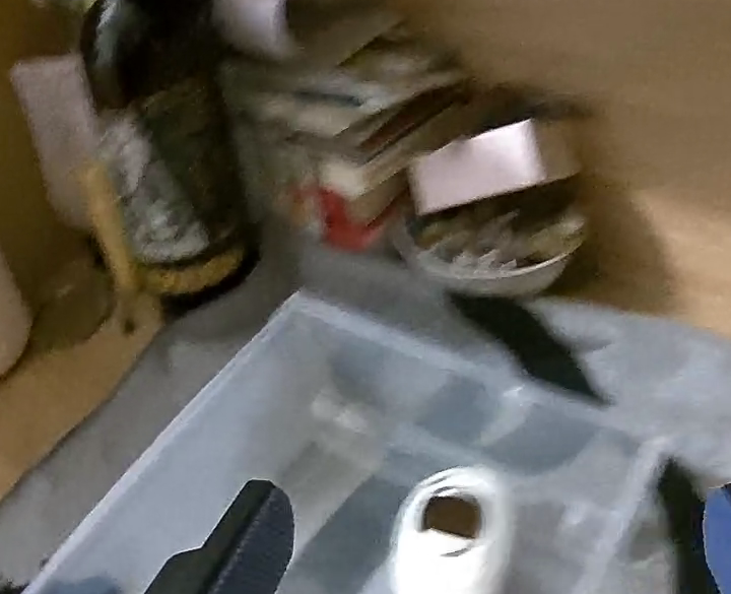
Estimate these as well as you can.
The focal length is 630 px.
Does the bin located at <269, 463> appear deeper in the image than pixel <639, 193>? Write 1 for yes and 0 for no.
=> 0
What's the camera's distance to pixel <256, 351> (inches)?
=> 9.9 inches
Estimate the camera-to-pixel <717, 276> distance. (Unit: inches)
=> 13.5 inches
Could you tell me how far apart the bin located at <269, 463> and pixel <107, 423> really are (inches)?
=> 4.5 inches
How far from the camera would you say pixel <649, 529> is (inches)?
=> 9.3 inches
